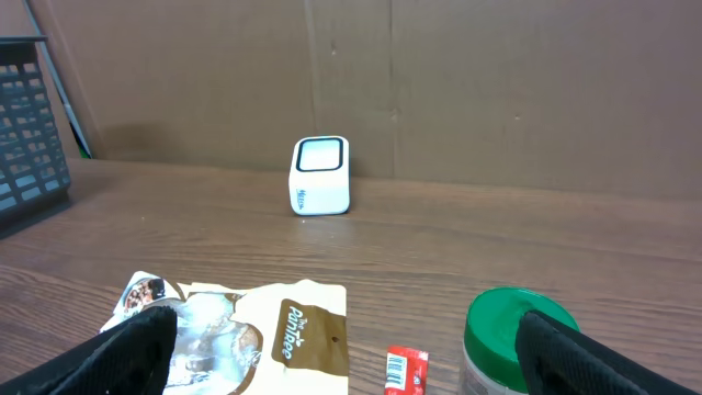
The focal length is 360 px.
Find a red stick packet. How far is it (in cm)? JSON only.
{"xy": [406, 371], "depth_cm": 28.1}
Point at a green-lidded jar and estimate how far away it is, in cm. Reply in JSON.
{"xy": [493, 320], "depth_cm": 21.1}
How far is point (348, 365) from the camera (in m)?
0.30
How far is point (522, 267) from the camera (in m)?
0.40
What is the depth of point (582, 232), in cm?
45.2
